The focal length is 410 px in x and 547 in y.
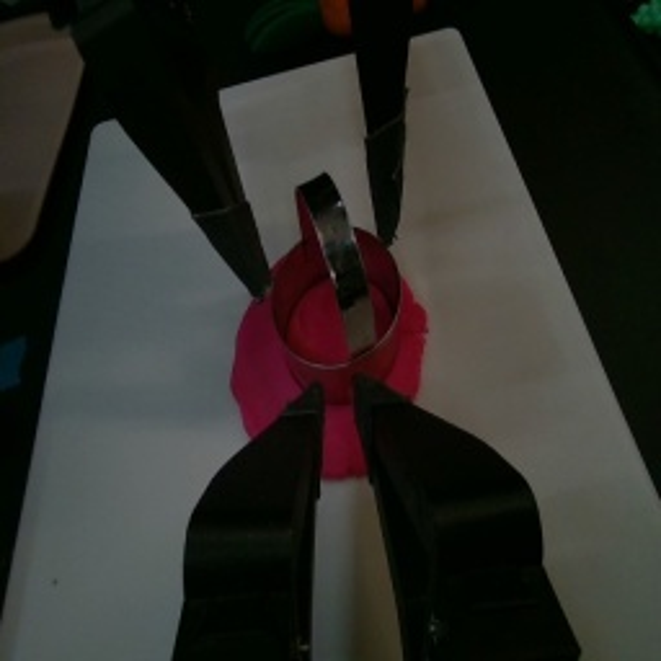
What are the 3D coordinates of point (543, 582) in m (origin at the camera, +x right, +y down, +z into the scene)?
(0.037, 0.033, 0.071)

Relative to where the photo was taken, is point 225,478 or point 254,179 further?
point 254,179

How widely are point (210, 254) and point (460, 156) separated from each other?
0.151 metres

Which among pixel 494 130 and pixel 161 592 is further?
pixel 494 130

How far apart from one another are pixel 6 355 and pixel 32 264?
4.7cm

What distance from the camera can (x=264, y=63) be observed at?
0.291 metres

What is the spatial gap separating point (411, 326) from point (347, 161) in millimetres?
98

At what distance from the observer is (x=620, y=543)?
5.97 inches

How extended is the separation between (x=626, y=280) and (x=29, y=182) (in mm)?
365

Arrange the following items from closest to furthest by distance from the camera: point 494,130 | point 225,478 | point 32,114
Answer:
1. point 225,478
2. point 494,130
3. point 32,114

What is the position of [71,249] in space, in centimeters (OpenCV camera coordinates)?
(-16.1, -4.0, 24.5)

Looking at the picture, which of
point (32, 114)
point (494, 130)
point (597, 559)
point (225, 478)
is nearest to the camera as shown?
point (225, 478)

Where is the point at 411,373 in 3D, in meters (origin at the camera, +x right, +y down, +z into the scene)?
(0.035, 0.012, 0.179)

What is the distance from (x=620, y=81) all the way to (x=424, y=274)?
0.163 meters

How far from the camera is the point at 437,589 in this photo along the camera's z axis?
7.3cm

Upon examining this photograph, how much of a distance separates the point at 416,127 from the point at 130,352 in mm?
192

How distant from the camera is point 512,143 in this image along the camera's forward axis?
0.773 ft

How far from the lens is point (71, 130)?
0.293 m

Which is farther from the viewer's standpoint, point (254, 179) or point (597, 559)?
point (254, 179)

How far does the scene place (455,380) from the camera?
184mm

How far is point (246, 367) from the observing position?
19.3 cm

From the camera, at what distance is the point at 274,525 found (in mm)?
72

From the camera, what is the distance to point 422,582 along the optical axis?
10.3cm
